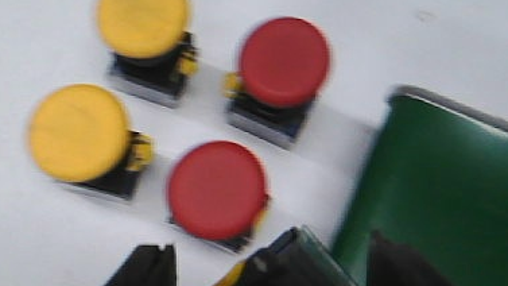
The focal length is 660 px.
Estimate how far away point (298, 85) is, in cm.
25.7
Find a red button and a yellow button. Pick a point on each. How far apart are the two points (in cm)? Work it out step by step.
Red button: pixel (284, 60), depth ≈ 26.0 cm
Yellow button: pixel (81, 126), depth ≈ 24.8 cm
Gap across the image ≈ 8.1 cm
Depth gap = 26.0 − 24.8 = 1.2 cm
Straight-line distance = √(gap across the image² + depth gap²) = √(8.1² + 1.2²) = 8.2 cm
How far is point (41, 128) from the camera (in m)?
0.247
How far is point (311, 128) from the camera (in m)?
0.331
